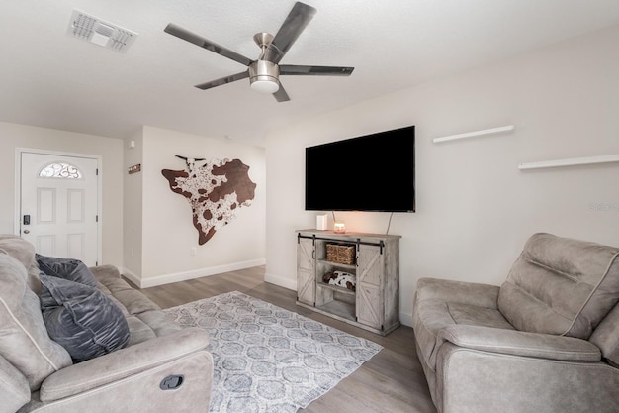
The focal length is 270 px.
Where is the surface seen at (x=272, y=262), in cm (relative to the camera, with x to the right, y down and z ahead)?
(-58, 88, 425)

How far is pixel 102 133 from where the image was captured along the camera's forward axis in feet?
14.5

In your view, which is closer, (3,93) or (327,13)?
(327,13)

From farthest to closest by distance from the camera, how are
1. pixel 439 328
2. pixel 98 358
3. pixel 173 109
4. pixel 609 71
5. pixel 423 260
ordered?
pixel 173 109 > pixel 423 260 > pixel 609 71 > pixel 439 328 > pixel 98 358

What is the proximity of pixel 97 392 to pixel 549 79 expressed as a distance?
3.28 meters

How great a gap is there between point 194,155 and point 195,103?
4.99 ft

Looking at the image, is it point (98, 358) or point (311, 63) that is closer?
point (98, 358)

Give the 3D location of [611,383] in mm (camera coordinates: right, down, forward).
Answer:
(1323, 776, 1200)

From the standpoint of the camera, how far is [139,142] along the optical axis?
13.7 feet

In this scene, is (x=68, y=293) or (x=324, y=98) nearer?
(x=68, y=293)

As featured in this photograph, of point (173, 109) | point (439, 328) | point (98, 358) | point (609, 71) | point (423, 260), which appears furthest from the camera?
point (173, 109)

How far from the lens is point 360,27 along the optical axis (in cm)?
187

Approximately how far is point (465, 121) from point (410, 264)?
1.46 metres

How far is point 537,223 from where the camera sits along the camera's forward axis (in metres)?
2.13

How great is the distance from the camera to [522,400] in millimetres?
1259

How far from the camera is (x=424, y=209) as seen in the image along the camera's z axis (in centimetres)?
272

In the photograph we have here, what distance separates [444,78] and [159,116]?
3442mm

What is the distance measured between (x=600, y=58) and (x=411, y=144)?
1.33m

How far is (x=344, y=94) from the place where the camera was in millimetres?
2977

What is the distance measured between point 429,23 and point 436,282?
6.15 feet

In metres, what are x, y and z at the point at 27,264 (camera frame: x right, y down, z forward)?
(-1.67, 0.35, 1.61)

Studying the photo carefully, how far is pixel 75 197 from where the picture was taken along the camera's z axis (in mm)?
4346

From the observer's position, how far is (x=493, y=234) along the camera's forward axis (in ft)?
7.64
